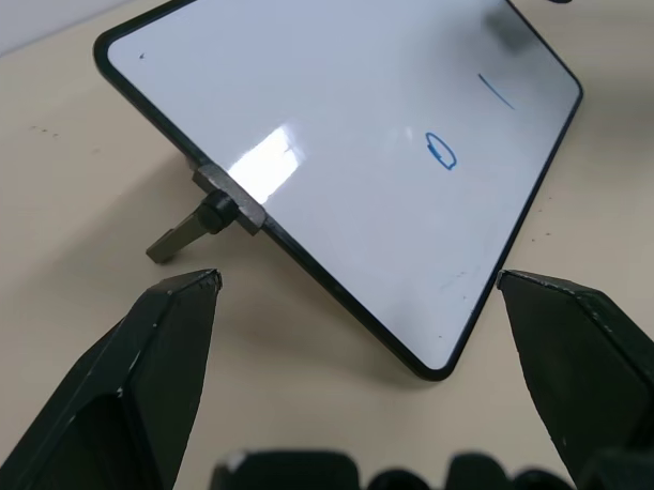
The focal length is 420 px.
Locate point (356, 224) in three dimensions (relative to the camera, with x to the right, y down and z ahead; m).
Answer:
(0.013, -0.009, 0.185)

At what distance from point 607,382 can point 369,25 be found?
222 mm

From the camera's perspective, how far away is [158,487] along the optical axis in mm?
66

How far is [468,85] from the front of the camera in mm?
257

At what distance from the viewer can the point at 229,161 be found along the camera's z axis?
0.541 feet

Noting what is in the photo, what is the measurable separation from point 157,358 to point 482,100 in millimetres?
253

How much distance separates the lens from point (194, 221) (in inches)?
6.55

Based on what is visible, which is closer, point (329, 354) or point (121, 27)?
point (121, 27)

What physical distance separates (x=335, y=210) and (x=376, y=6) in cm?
13.8

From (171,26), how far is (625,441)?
193mm

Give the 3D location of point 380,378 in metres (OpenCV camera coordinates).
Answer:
(0.023, 0.058, 0.184)

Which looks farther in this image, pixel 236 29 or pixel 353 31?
pixel 353 31

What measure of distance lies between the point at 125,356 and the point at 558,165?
0.936 feet

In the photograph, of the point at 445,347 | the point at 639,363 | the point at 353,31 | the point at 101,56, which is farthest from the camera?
the point at 353,31

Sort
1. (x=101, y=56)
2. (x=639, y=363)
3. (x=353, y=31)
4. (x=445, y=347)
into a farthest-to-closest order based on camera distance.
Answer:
(x=353, y=31)
(x=445, y=347)
(x=101, y=56)
(x=639, y=363)

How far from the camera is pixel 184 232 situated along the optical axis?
18.2 centimetres

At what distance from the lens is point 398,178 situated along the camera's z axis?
206mm

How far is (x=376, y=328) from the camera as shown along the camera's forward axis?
172 mm

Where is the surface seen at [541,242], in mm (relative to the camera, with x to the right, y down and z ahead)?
(117, -1, 231)

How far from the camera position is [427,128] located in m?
0.227

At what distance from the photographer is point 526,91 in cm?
28.6

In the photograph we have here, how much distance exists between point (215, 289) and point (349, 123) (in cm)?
12.5
